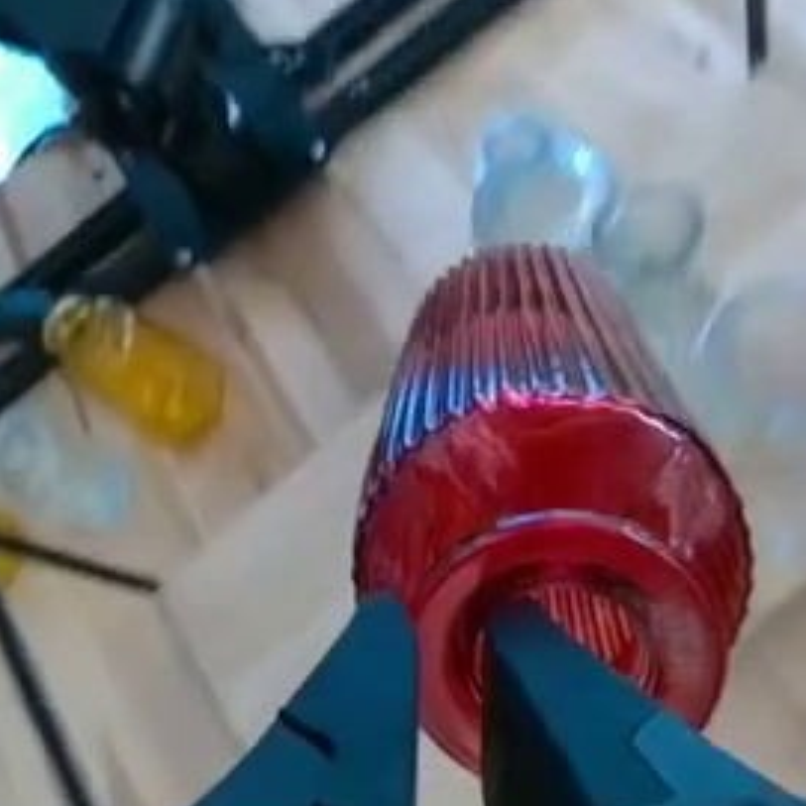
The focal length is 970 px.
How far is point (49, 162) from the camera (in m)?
0.722
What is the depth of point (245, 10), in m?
0.684
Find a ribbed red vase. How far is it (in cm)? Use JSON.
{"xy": [548, 474], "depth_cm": 11.4}
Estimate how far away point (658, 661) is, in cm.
11.2
